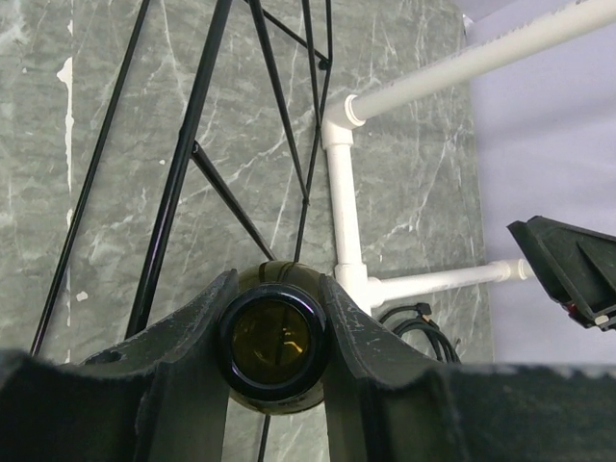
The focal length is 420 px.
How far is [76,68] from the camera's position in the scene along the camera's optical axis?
30.4cm

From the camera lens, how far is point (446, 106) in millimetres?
648

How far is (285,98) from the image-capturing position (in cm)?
43.3

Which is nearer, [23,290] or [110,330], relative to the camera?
[23,290]

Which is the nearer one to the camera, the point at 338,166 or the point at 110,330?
the point at 110,330

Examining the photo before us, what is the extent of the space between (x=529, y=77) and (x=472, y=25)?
0.153 m

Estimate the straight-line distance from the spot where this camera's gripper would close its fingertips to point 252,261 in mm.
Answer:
241

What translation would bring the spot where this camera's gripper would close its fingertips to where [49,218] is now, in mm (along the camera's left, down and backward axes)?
(170, -27, -133)

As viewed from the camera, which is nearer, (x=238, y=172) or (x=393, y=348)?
(x=393, y=348)

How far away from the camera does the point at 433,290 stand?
0.534 m

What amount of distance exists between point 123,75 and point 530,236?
1.117 ft

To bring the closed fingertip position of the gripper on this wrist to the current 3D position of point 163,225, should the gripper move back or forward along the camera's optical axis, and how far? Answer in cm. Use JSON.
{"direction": "back", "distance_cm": 2.6}

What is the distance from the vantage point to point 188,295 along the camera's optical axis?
0.343 meters

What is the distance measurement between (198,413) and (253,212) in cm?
31.0

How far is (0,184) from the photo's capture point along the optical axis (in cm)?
26.6

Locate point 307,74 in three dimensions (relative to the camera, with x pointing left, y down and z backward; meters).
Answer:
(0.001, -0.173, -0.459)

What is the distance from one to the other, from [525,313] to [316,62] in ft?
1.675

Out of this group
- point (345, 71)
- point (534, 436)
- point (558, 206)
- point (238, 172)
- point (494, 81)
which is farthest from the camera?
point (494, 81)

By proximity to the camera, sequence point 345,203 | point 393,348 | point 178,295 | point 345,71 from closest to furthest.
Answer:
point 393,348 < point 178,295 < point 345,203 < point 345,71

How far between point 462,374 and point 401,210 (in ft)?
1.712

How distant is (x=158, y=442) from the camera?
2.58 inches

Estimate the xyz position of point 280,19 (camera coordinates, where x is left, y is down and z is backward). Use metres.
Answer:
(0.029, -0.226, -0.443)

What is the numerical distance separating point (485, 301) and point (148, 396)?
68.3cm

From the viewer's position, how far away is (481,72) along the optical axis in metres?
0.337

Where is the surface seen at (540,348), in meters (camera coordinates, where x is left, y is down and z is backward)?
(-0.365, 0.185, -0.655)

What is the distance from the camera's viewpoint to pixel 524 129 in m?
0.688

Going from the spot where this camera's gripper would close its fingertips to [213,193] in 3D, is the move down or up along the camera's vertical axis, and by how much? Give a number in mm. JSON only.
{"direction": "up", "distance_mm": 51}
